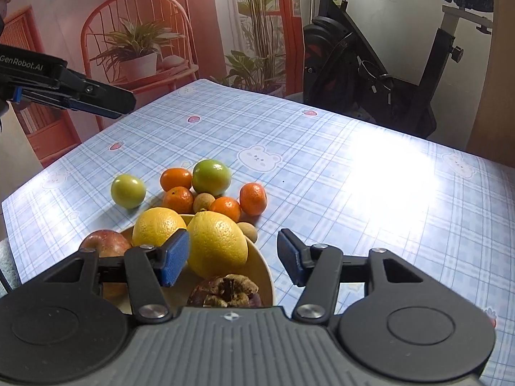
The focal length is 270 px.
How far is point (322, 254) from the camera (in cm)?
9.2
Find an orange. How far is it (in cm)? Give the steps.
Location: (252, 194)
Opposite edges: (251, 182), (255, 216)
Size in the image = sqrt((255 - 251)^2 + (216 - 182)^2) = 34 px
Real size: about 3.8 cm
Distance from the camera = focal length * real size / size in the image = 270 * 3.8 / 34 = 30.2 cm
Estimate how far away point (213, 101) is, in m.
0.591
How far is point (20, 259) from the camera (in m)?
0.289
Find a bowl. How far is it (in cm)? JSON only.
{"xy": [256, 270], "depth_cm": 22.8}
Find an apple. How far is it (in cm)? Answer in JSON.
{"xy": [108, 243], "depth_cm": 22.5}
